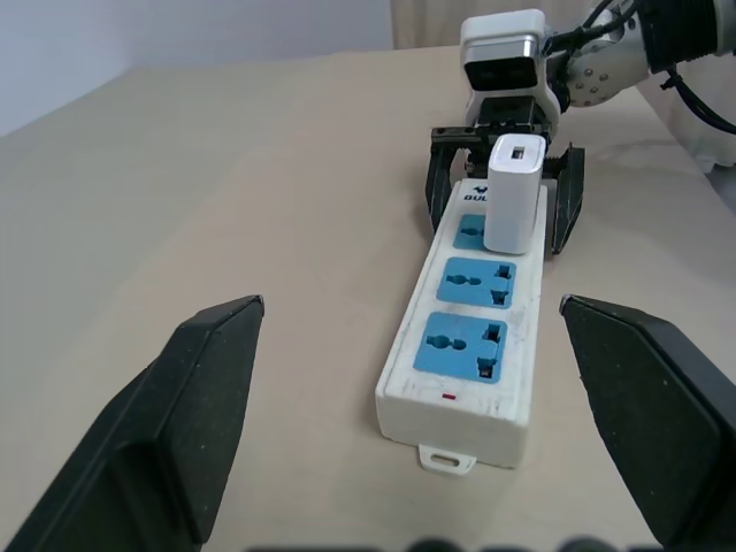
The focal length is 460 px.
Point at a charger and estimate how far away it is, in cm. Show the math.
Position in the image: (515, 190)
Edges: (503, 253), (520, 134)
Apparent size = √((520 - 503)² + (253 - 134)²) = 120 px
True size ≈ 6.0 cm
Distance from the camera = focal length · true size / apparent size = 460 · 6.0 / 120 = 23.0 cm
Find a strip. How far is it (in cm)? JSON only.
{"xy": [472, 368], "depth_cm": 18.2}
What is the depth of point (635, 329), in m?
0.076
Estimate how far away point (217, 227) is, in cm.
35.8
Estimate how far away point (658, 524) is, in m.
0.070
